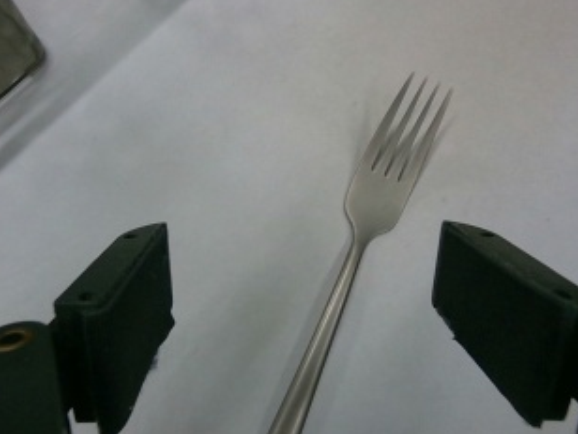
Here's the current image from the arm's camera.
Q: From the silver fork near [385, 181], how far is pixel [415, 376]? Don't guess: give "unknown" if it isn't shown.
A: 3.0 inches
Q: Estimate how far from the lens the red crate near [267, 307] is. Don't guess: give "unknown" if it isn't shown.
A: unknown
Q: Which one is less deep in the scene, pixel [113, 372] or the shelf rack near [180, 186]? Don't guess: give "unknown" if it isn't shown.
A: unknown
